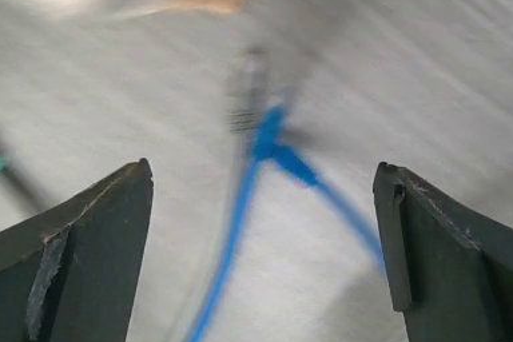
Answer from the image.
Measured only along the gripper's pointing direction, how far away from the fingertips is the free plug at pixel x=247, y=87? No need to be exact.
Counting only the direction the gripper points, the free plug at pixel x=247, y=87 is ahead of the jaw tips by 11cm.
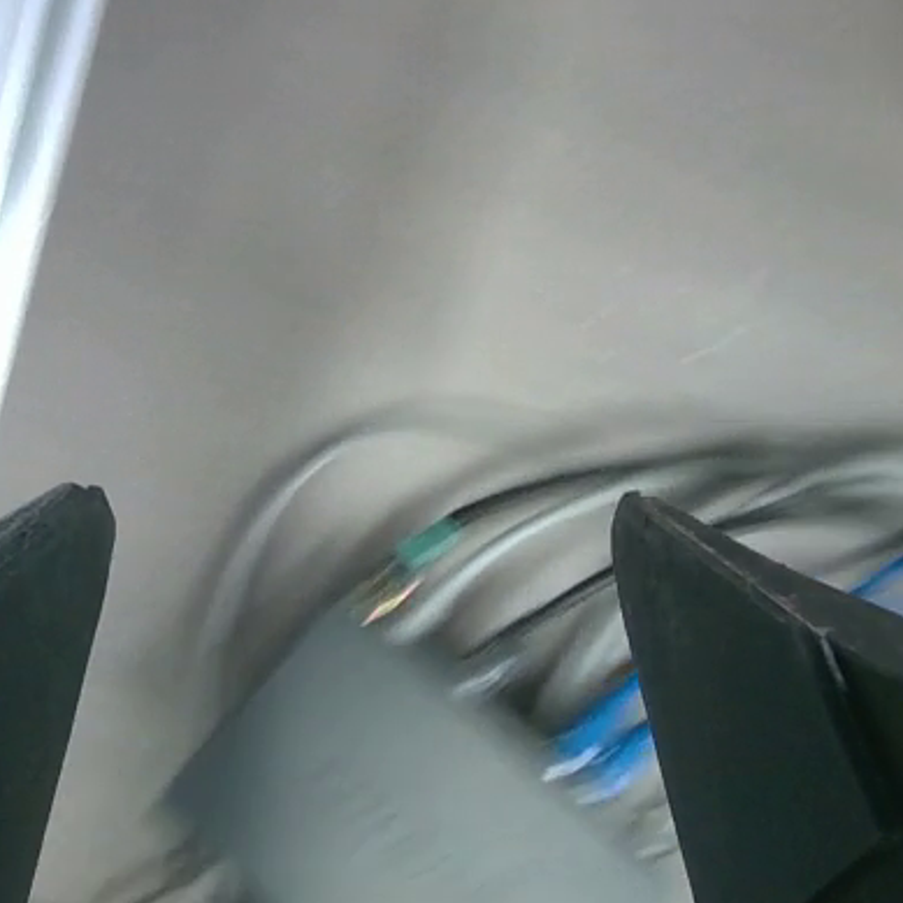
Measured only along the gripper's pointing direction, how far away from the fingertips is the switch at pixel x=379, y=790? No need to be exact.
Counting only the direction the gripper points, the switch at pixel x=379, y=790 is ahead of the jaw tips by 2cm.
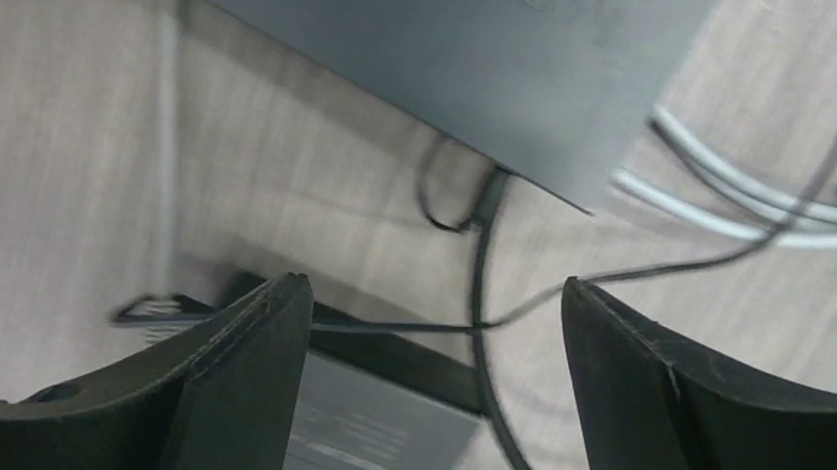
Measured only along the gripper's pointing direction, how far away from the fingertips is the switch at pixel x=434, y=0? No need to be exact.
Counting only the direction the gripper points, the switch at pixel x=434, y=0 is ahead of the jaw tips by 7cm.
